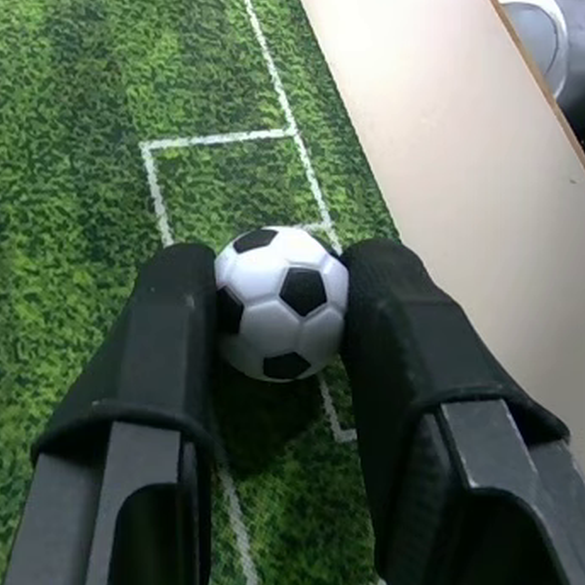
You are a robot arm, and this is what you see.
At what distance from the camera does the soccer ball at x=279, y=303 appear, in centimetres?
The distance between the lens and the soccer ball at x=279, y=303 is 8.4 centimetres.

I need the width of the soccer ball at x=279, y=303. Report lengths in centimetres.
The span of the soccer ball at x=279, y=303 from edge to edge is 1.6 centimetres.

